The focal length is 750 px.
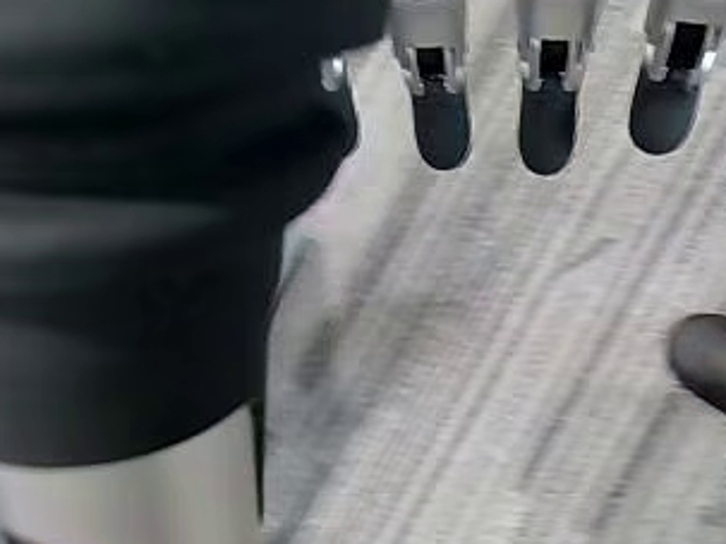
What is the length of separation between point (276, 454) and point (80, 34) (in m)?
0.68

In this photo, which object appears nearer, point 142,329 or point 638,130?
point 142,329

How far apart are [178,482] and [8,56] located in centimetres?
3.8

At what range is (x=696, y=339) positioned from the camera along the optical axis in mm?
549

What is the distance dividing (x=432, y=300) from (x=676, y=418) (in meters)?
0.23

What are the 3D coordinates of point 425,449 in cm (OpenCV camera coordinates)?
(5.3, 15.2, 63.7)

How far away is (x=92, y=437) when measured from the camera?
2.59 inches

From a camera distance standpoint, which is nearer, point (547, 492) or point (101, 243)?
point (101, 243)

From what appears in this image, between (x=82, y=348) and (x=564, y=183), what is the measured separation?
60.8 cm

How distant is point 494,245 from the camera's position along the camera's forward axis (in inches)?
25.46

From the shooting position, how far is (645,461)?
0.56 meters

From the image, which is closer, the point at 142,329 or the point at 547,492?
the point at 142,329

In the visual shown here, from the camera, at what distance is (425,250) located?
67.5cm

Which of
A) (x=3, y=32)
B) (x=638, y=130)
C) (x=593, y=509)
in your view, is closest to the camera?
(x=3, y=32)

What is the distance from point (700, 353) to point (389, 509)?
0.29 m

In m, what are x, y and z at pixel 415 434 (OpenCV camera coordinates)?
(0.045, 0.140, 0.644)

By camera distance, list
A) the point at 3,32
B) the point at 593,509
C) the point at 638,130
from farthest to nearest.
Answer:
the point at 593,509
the point at 638,130
the point at 3,32

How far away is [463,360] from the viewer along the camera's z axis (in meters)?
0.64

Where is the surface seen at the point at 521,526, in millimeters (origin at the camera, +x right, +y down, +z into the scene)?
(127, 206, 590)

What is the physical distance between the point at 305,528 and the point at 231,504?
24.87 inches

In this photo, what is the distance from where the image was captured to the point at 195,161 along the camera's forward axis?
58mm

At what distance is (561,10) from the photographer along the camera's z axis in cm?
14.6

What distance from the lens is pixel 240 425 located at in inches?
2.97
